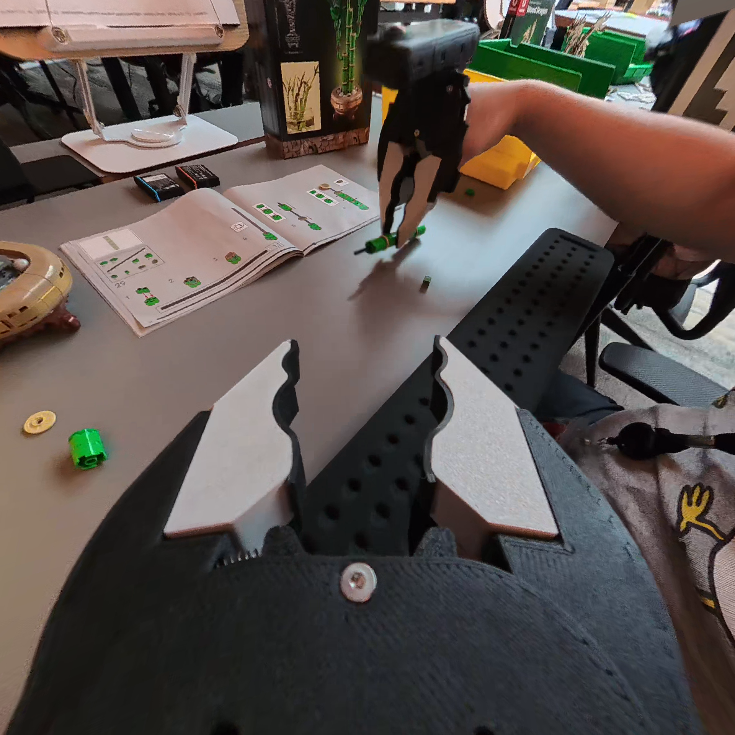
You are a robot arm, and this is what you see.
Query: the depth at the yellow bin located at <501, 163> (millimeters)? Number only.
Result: 518
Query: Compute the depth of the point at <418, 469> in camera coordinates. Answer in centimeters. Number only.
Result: 21.3
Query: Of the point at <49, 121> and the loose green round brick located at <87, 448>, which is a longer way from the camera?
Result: point at <49, 121>
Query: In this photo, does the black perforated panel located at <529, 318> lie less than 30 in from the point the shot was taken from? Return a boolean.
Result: True
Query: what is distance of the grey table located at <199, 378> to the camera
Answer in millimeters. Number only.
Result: 261
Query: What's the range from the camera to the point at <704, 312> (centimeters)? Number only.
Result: 152.3
